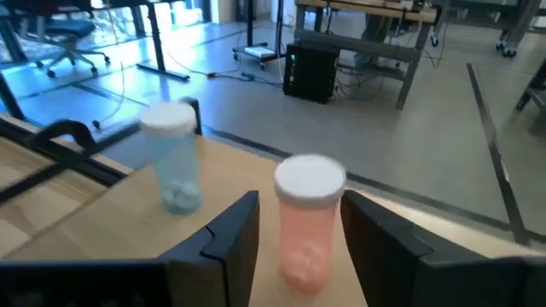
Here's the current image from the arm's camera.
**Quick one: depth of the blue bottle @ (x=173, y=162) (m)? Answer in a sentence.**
From where the picture was taken, the blue bottle @ (x=173, y=162) is about 0.146m away.

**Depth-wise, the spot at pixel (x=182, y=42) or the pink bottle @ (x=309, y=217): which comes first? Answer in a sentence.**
Of the pink bottle @ (x=309, y=217) and the spot at pixel (x=182, y=42), the one nearer the lens is the pink bottle @ (x=309, y=217).

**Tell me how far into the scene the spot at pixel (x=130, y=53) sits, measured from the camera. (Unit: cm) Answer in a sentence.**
The spot at pixel (x=130, y=53) is at a depth of 340.4cm.

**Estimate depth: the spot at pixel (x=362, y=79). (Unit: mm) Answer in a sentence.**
Looking through the camera, the spot at pixel (x=362, y=79) is about 3179mm away.

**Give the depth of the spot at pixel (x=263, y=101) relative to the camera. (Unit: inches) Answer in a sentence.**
Looking through the camera, the spot at pixel (x=263, y=101) is about 103.8in away.

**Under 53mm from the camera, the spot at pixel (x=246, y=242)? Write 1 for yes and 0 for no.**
0

